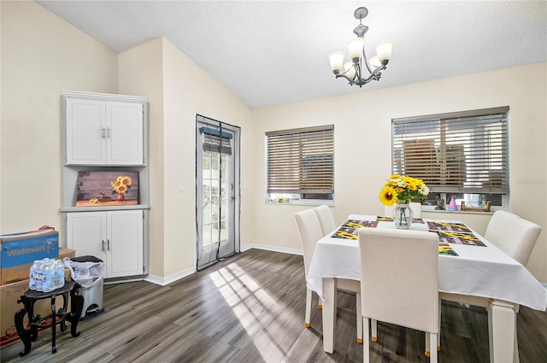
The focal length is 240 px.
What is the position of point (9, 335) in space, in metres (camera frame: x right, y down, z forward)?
(-1.97, 1.15, 1.78)

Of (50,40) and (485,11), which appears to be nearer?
(485,11)

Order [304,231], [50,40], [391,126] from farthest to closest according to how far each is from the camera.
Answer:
[391,126] → [50,40] → [304,231]

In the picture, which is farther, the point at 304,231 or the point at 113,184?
the point at 113,184

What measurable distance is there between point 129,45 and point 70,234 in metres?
2.42

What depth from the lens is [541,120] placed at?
8.86 ft

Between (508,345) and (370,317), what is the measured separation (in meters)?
0.72

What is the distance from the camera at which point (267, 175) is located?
445 centimetres

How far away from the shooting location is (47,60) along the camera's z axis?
8.48 feet

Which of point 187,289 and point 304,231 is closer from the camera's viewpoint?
point 304,231

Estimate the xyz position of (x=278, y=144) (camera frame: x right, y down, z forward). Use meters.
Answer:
(0.09, -0.67, 4.35)

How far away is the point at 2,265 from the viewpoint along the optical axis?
5.95ft

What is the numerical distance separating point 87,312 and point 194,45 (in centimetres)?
306

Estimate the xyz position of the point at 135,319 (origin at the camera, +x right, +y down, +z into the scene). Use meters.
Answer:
(-1.23, 1.22, 2.12)

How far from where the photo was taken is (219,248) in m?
3.77

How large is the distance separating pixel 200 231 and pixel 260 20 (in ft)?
9.00

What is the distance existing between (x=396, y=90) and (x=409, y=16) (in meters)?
1.24

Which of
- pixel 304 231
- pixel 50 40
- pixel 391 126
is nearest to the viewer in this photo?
pixel 304 231

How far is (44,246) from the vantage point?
6.61 feet

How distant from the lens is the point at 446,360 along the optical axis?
1.67 meters

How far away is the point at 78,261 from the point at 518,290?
336cm

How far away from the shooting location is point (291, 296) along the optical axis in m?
2.57

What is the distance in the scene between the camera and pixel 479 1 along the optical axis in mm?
2080
